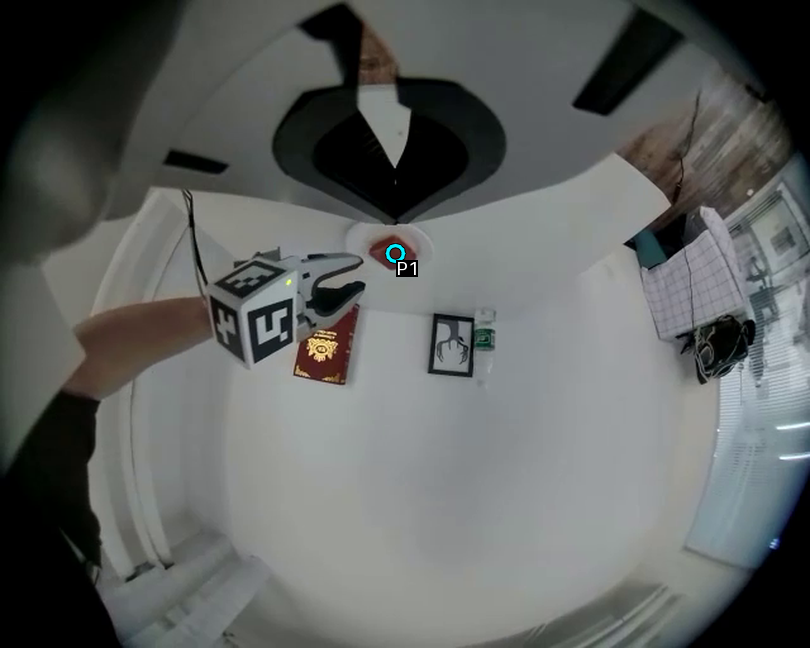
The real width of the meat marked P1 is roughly 0.067 meters.
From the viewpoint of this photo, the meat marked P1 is 0.316 meters away.
